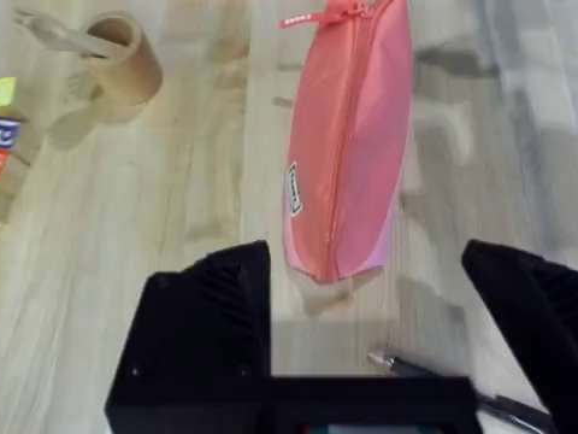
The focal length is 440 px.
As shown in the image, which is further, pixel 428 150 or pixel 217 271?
pixel 428 150

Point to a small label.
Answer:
[295, 191]

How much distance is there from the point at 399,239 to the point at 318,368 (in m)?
0.12

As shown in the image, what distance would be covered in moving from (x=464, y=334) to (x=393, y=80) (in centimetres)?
19.3

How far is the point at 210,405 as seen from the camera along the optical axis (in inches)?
3.63

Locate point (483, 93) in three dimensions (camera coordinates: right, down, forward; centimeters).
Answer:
(17.1, -10.9, 39.6)

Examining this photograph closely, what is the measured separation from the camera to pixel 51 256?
0.36 meters

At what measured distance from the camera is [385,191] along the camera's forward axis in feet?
1.09

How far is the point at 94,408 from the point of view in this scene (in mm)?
316

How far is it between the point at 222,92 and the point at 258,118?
47 millimetres

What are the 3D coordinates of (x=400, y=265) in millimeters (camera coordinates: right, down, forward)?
(86, 38, 346)

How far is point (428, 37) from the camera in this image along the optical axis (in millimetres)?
420

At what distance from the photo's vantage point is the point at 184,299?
0.419 feet

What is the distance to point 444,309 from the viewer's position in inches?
13.08

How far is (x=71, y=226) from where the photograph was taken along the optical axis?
1.212 feet

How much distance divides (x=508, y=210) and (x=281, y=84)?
0.731 ft

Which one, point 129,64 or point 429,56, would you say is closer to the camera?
point 129,64

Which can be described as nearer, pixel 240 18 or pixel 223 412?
pixel 223 412
